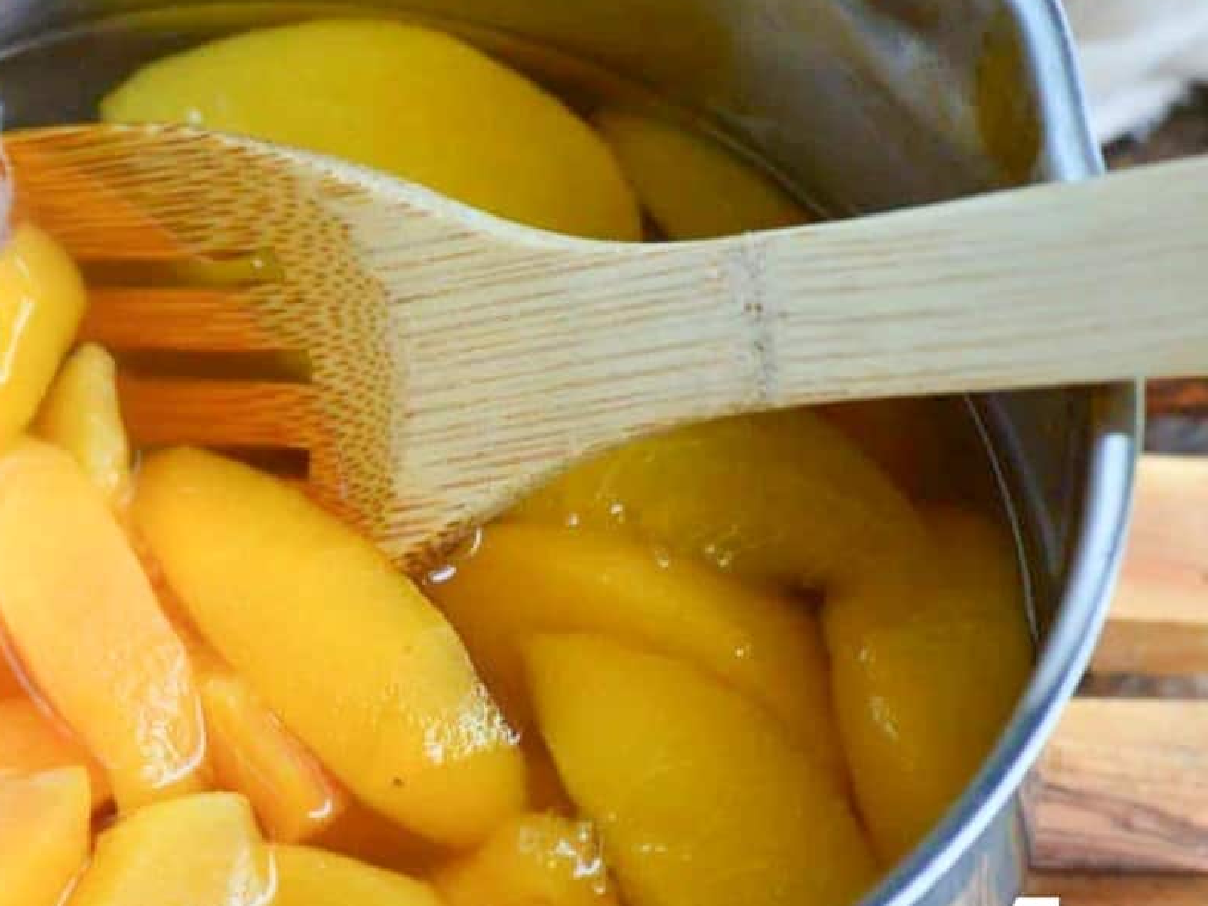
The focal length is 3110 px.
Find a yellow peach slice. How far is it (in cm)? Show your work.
Location: (396, 115)
Edge pixels: (138, 71), (625, 178)
Size in pixels = sqrt((625 - 138)^2 + (178 - 71)^2) = 499 px
Physical size ≈ 5.8 cm
Distance = focal length * physical size / size in pixels = 3110 * 5.8 / 499 = 36.1 cm
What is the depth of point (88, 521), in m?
0.33
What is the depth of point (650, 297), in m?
0.31
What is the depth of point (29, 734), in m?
0.32
